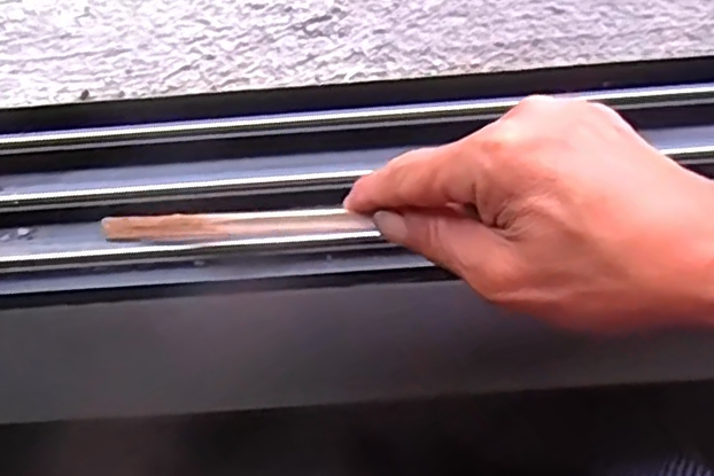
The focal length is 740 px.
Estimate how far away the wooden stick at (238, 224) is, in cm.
36.2
